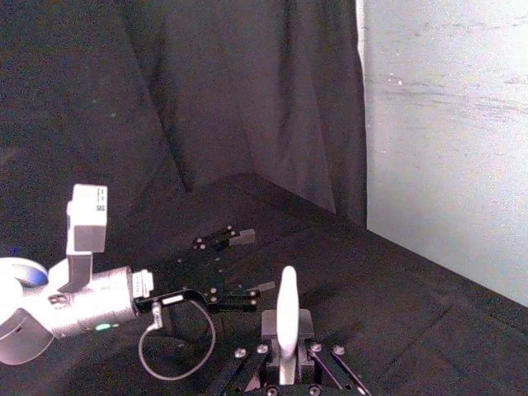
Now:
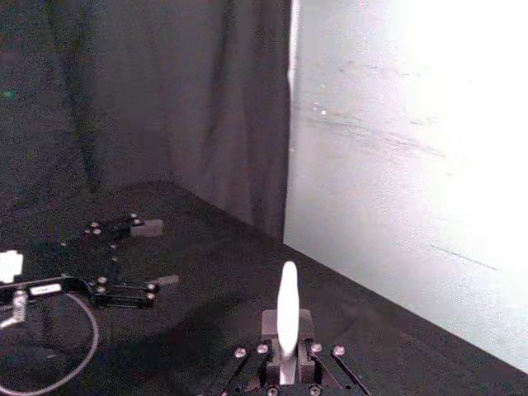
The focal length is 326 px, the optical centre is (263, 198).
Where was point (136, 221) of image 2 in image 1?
[232, 233]
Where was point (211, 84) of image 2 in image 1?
[280, 74]
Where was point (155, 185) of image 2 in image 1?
[239, 178]
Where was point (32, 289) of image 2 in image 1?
[163, 300]
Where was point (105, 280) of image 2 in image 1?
[215, 290]
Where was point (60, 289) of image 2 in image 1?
[183, 298]
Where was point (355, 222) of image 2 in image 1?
[444, 195]
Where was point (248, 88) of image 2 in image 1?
[317, 70]
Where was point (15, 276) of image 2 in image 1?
[150, 291]
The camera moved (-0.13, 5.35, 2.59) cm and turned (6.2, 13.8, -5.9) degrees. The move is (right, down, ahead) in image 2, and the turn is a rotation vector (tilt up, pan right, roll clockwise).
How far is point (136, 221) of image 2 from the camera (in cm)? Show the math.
Same point in image 1: (232, 233)
Lens distortion: small
Corrected for the turn = (232, 233) rotated by (-6.2, -13.8, 5.9) degrees = (142, 264)
Shift in y = 264 - 221 = 43 px
Pixels from centre = 264 - 198 = 66 px
Depth = (focal length × move down - pixels from centre × move ahead) / shift = (326 × 5.35 - 66 × 2.59) / 43 = (1744.1 - 170.94) / 43 = 1573.16 / 43 = 36.6 cm
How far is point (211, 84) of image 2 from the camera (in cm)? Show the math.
Same point in image 1: (280, 74)
Lens distortion: small
Corrected for the turn = (280, 74) rotated by (-6.2, -13.8, 5.9) degrees = (212, 110)
Shift in y = 110 - 84 = 26 px
Pixels from centre = 110 - 198 = -88 px
Depth = (focal length × move down - pixels from centre × move ahead) / shift = (326 × 5.35 - (-88) × 2.59) / 26 = (1744.1 - (-227.92)) / 26 = 1972.02 / 26 = 75.8 cm
